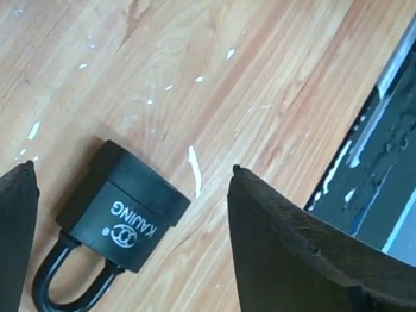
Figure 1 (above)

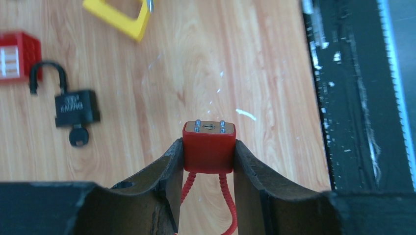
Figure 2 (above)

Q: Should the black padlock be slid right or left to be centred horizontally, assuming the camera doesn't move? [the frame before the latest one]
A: right
